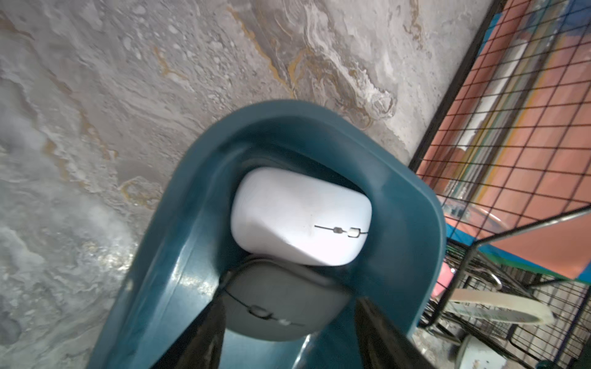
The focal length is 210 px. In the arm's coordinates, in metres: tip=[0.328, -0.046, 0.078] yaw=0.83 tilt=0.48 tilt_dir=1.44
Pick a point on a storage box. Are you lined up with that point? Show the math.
Storage box: at (412, 242)
Spot straight below the gripper: (264, 259)
Gap right in the picture ≈ 0.099 m
Gap up in the picture ≈ 0.005 m
Picture right, in the arm's axes = (cos(yaw), sin(yaw)) = (cos(0.83), sin(0.83)) = (0.675, 0.738)
Picture up, in the arm's axes = (-sin(yaw), cos(yaw)) = (-0.738, 0.675)
Move = gap right · picture right + gap up · picture up = 0.099 · (0.675, 0.738) + 0.005 · (-0.738, 0.675) = (0.063, 0.076) m
Goal = tip + move = (0.328, -0.046) + (0.063, 0.076) = (0.391, 0.030) m
Length of the move = √(0.063² + 0.076²) = 0.099 m
Lined up (within 0.02 m)? 0.099 ≥ 0.02, so no
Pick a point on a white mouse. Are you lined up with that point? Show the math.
White mouse: at (297, 217)
Spot straight below the gripper: (264, 259)
Gap right in the picture ≈ 0.021 m
Gap up in the picture ≈ 0.026 m
Picture right, in the arm's axes = (cos(yaw), sin(yaw)) = (cos(0.83), sin(0.83)) = (0.675, 0.738)
Picture up, in the arm's axes = (-sin(yaw), cos(yaw)) = (-0.738, 0.675)
Move = gap right · picture right + gap up · picture up = 0.021 · (0.675, 0.738) + 0.026 · (-0.738, 0.675) = (-0.005, 0.033) m
Goal = tip + move = (0.328, -0.046) + (-0.005, 0.033) = (0.323, -0.013) m
Length of the move = √((-0.005)² + 0.033²) = 0.033 m
Lined up (within 0.02 m)? 0.033 ≥ 0.02, so no
